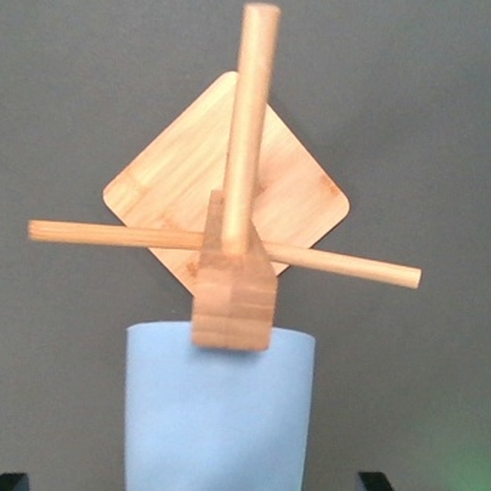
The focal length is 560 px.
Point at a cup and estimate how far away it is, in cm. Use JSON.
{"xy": [216, 417], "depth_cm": 18.9}
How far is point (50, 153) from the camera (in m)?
0.490
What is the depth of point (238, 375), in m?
0.187
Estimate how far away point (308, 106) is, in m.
0.484
